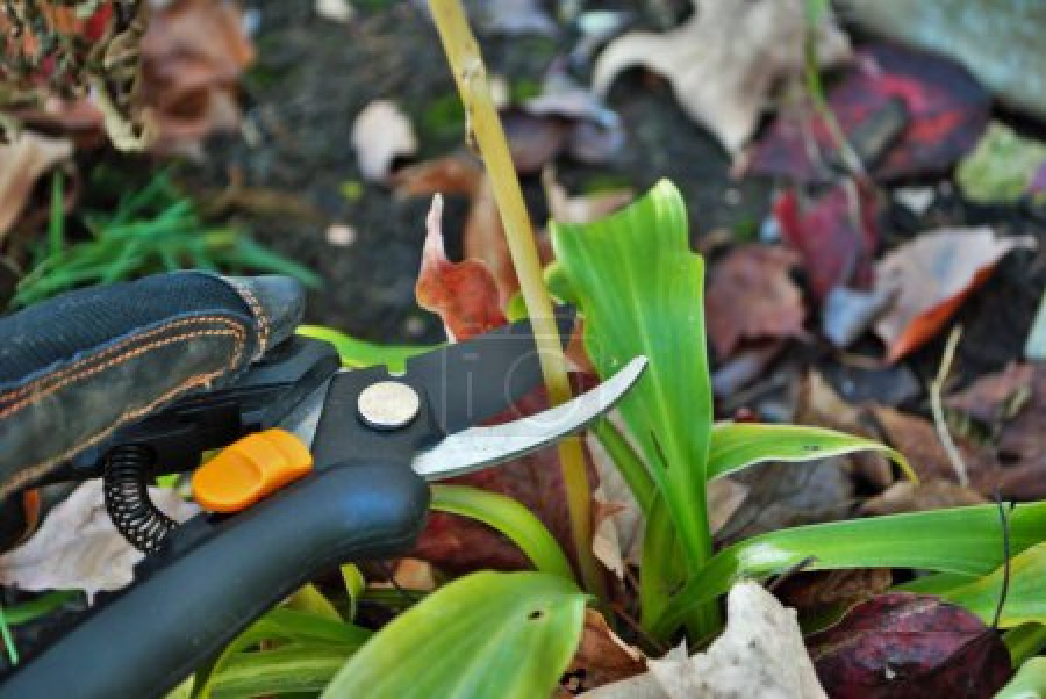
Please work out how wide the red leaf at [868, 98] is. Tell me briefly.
Something like 5.2 cm.

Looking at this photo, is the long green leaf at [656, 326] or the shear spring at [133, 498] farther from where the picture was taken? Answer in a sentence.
The long green leaf is the more distant one.

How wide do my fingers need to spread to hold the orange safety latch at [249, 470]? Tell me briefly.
1.4 cm wide.

